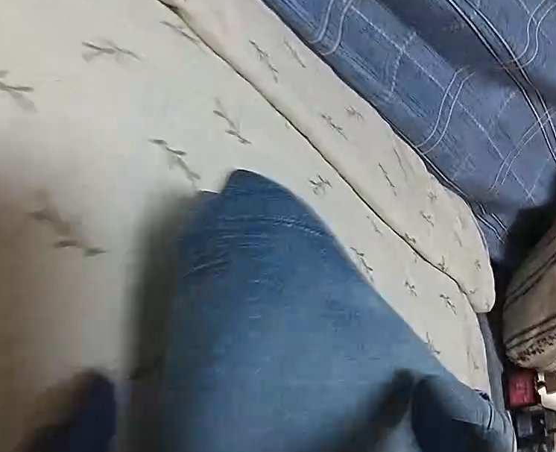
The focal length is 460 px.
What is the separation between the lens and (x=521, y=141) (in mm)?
495

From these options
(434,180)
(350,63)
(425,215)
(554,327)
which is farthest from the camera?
(554,327)

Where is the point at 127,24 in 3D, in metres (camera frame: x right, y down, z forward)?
(-0.064, -0.088, 0.176)

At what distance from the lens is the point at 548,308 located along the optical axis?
528mm

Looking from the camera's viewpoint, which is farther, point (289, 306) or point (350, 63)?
point (350, 63)

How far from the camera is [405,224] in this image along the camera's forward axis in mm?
350

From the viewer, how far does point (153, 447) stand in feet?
0.391

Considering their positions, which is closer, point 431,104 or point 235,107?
point 235,107

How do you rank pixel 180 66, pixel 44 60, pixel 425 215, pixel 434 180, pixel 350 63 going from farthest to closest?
1. pixel 434 180
2. pixel 425 215
3. pixel 350 63
4. pixel 180 66
5. pixel 44 60

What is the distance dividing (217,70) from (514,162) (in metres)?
0.437

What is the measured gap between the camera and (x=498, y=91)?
0.429m

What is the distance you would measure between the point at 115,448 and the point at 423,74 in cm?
37.7

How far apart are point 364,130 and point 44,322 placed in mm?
280

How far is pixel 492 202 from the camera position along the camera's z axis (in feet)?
1.796

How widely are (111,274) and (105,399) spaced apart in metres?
0.041

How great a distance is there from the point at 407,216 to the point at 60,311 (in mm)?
296

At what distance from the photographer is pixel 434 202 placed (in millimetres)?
423

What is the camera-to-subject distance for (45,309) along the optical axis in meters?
0.112

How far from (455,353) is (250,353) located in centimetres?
31.4

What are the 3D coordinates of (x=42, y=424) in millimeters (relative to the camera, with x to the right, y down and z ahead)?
(-60, 50, 98)

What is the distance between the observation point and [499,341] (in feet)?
2.005

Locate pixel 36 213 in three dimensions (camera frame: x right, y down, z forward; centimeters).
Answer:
(-7.0, -0.5, 11.9)
